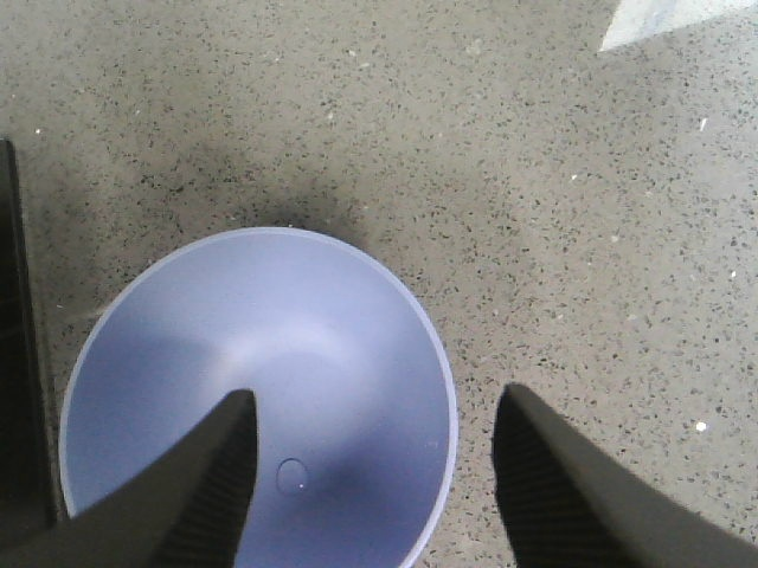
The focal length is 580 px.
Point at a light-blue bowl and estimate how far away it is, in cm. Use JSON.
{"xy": [238, 355], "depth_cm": 28.9}
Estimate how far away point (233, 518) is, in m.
0.097
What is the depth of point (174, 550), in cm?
7.1
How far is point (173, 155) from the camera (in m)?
0.336
